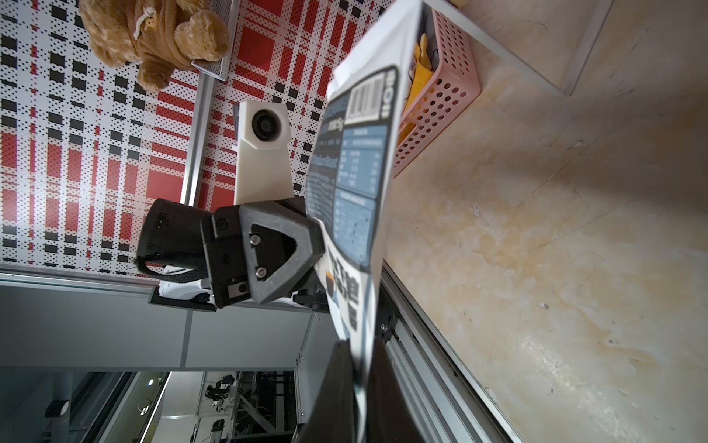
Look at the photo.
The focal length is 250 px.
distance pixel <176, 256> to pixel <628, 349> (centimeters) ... 36
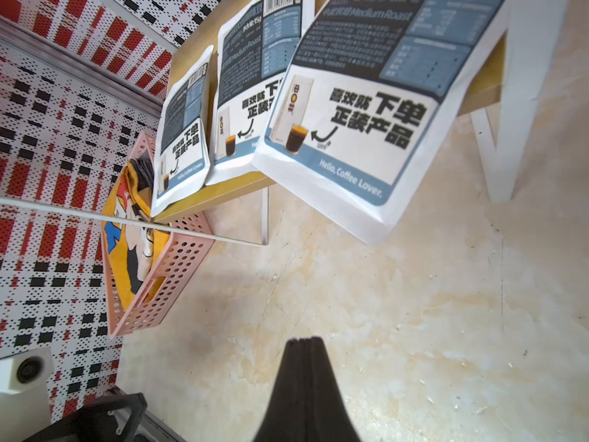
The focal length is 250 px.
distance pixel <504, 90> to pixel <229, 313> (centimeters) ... 41
